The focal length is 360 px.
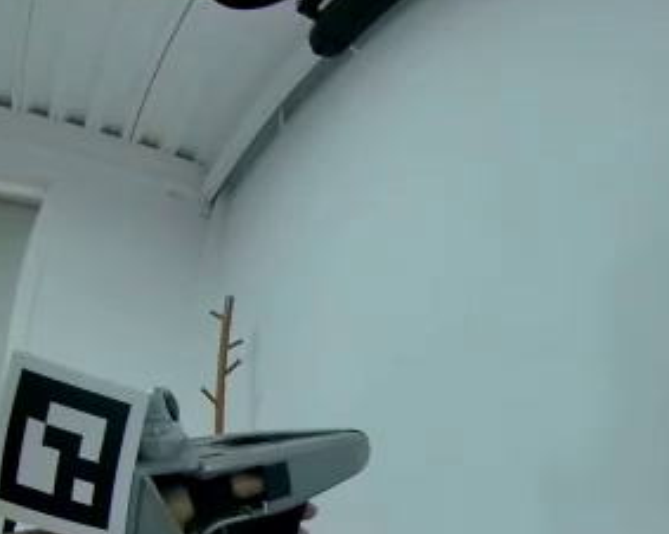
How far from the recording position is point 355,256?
3.676 feet

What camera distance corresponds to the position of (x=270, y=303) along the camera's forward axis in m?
1.554

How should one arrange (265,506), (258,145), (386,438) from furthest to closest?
(258,145), (386,438), (265,506)

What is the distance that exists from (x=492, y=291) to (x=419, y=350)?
223 millimetres

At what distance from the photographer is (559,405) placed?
0.476 m

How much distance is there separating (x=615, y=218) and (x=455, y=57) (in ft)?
2.629

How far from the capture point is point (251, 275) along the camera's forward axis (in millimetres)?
1824

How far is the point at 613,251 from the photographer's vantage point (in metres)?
0.487

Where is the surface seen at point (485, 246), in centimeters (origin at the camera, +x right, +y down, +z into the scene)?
(30.5, -5.4, 72.4)

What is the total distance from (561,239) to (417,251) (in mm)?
378

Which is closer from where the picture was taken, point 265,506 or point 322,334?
point 265,506

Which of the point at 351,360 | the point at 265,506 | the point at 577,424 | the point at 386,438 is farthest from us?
the point at 351,360

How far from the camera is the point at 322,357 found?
112.3 cm

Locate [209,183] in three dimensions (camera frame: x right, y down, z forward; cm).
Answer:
(-79.2, -53.4, 250.3)

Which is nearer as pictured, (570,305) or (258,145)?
(570,305)

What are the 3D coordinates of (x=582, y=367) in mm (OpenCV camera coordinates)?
(389, 145, 464)

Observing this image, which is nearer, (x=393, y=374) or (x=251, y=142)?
(x=393, y=374)

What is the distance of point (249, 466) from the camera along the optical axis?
0.594 feet

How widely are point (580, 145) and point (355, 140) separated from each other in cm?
86.1

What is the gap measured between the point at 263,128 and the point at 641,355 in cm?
228.7

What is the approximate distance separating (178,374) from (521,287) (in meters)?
1.833

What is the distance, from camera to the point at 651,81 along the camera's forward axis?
0.529 meters

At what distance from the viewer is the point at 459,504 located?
0.576 m
